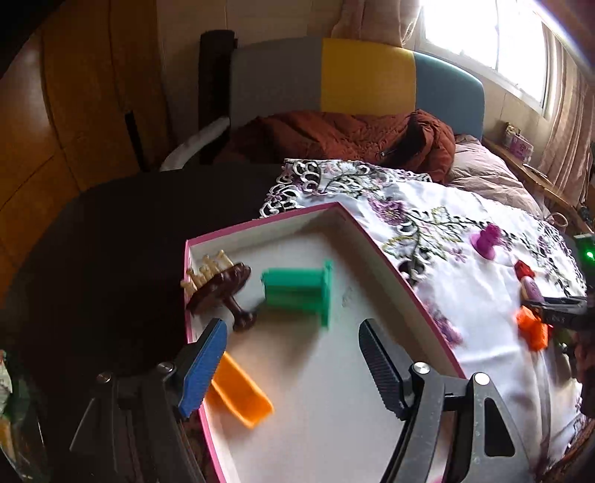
Question: If I'm looking through this camera, how far away is the point at (x=275, y=303)? No need to be exact. Tell me briefly.
Answer: 19 centimetres.

Question: If I'm looking through this camera, how far away is the point at (x=378, y=401)? No need to be exact. Tell me briefly.
Answer: 15 centimetres.

Question: If I'm looking through this camera, how far away is the point at (x=206, y=409)? No need to be exact. Tell me briefly.
Answer: 13 centimetres.

